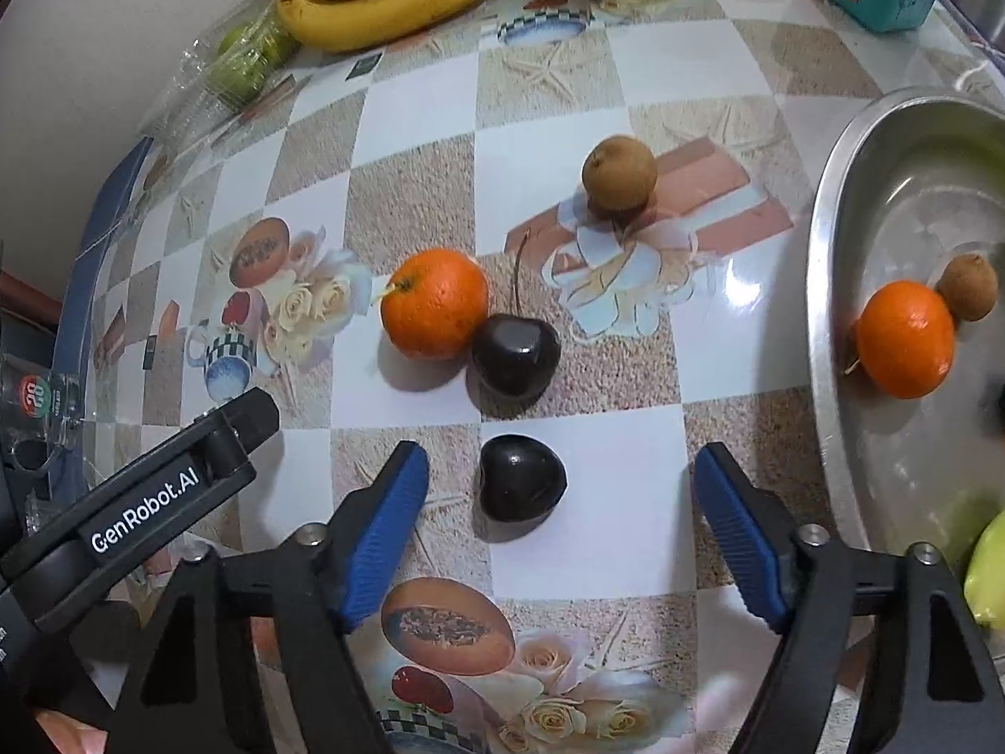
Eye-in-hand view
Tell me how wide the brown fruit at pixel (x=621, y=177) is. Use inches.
Around 1.0 in

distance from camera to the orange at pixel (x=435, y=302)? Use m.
Around 0.124 m

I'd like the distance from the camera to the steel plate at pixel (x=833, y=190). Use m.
Around 0.104 m

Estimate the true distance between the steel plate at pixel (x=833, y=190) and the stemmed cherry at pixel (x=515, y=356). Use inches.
Around 4.3 in

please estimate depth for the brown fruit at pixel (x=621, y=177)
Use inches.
Around 5.1 in

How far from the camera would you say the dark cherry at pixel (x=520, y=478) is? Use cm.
Around 11.4 cm

